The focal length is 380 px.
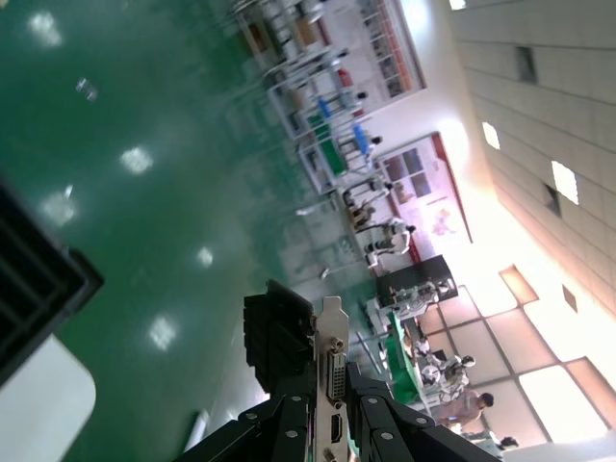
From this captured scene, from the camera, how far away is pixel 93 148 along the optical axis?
1.93 metres

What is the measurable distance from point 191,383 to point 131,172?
4.011 ft

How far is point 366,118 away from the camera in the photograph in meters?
8.23

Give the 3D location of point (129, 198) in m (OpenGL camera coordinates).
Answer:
(-0.990, 0.191, -2.059)

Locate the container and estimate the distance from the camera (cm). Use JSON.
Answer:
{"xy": [42, 278], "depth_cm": 50.8}

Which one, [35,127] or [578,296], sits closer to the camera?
[35,127]

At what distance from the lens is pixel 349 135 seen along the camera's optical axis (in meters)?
7.20

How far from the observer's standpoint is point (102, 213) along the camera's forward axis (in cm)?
182.2

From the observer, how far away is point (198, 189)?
289.2 cm

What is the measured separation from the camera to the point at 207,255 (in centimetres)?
265.4

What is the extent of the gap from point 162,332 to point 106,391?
457mm

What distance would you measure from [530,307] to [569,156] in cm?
446.6

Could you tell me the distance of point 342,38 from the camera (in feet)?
24.68

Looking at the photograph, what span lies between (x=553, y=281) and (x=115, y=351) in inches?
334.17

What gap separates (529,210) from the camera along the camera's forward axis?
7.52 meters

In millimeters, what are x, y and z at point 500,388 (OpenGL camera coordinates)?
(3993, -3241, -7825)

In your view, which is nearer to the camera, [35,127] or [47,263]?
[47,263]

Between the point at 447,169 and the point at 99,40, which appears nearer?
the point at 99,40
